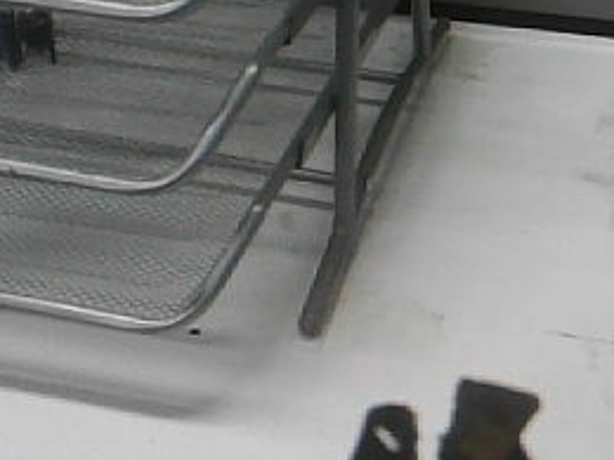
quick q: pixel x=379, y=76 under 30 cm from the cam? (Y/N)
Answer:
N
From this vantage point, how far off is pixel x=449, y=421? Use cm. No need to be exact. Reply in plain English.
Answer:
The depth of pixel x=449, y=421 is 11 cm.
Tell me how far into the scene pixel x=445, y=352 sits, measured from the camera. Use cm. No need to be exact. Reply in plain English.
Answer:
From the viewpoint of this photo, pixel x=445, y=352 is 48 cm away.
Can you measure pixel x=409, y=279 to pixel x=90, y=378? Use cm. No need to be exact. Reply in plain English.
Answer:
The straight-line distance between pixel x=409, y=279 and pixel x=90, y=378 is 14 cm.
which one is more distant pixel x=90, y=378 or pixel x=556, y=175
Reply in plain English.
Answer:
Checking pixel x=90, y=378 against pixel x=556, y=175, the farther from the camera turns out to be pixel x=556, y=175.
